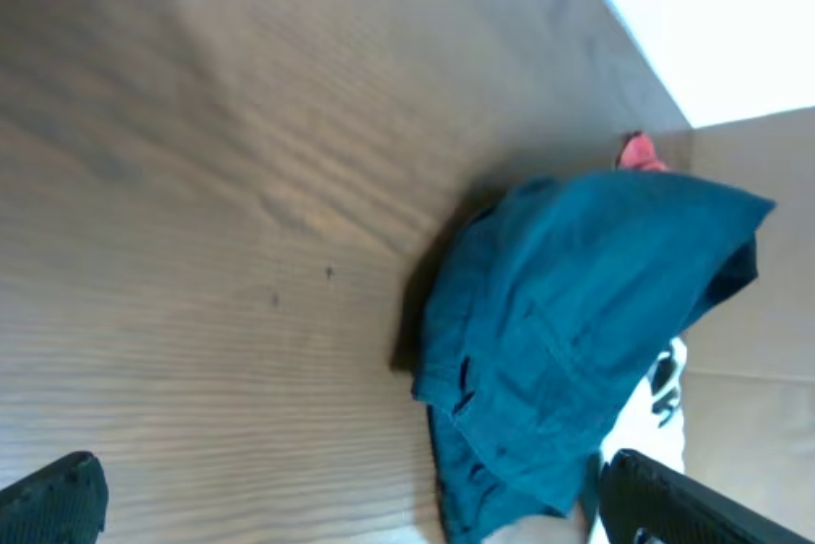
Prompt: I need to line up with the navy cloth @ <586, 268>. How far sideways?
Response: Right: 161 mm

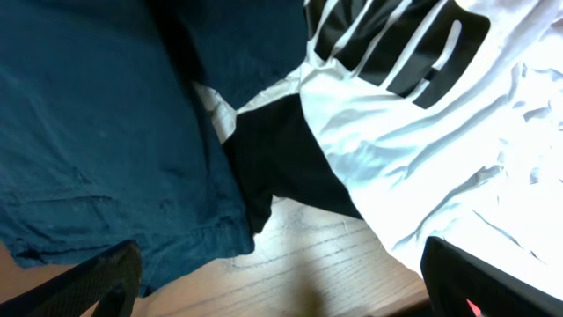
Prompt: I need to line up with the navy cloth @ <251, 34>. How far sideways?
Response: Left: 21 mm

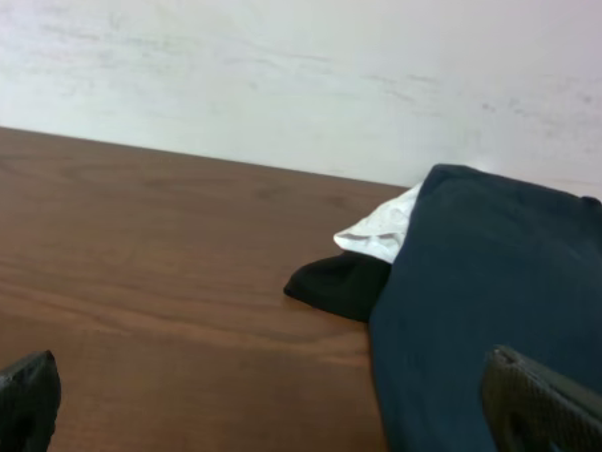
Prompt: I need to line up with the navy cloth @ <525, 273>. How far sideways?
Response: Right: 233 mm

